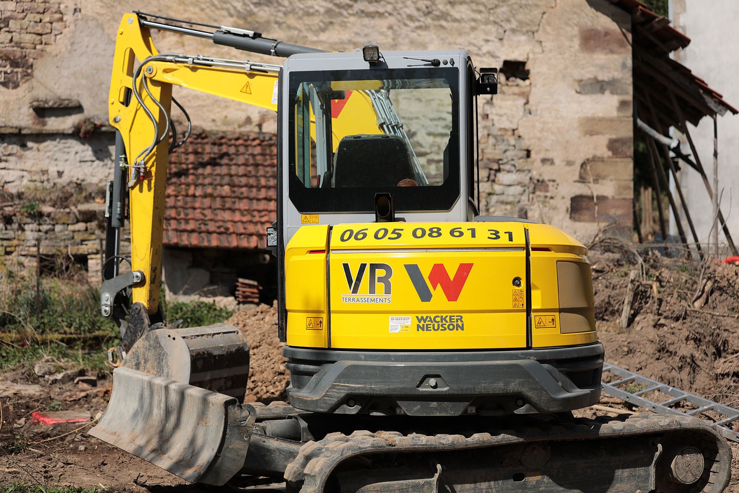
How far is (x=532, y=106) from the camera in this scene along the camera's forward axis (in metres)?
11.6

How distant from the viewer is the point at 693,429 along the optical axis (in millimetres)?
4434

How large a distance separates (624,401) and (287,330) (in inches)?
154

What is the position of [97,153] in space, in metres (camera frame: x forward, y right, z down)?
(12.04, -4.79, -1.64)

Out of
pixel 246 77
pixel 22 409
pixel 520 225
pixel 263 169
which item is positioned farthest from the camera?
pixel 263 169

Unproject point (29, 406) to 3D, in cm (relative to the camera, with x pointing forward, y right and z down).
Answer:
(716, -357, 168)

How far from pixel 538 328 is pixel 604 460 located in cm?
115

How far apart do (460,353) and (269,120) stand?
29.2 feet

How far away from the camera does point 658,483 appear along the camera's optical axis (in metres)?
4.64

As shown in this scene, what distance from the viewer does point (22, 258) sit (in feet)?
36.8

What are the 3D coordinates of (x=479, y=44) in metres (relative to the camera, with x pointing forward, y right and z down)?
(11.81, 1.89, -3.49)

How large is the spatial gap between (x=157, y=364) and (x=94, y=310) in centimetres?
500

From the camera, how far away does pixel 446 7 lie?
38.9 feet

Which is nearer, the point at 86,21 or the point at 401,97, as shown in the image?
the point at 401,97

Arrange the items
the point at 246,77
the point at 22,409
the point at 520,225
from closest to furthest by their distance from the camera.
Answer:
1. the point at 520,225
2. the point at 246,77
3. the point at 22,409

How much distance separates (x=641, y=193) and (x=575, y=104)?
35.4ft

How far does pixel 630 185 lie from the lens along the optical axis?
11.3m

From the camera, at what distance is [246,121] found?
12039 millimetres

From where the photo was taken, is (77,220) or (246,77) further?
(77,220)

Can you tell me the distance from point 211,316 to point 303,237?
627cm

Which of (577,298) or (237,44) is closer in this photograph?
(577,298)

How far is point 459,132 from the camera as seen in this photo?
428cm

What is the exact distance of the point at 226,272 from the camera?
1084 centimetres
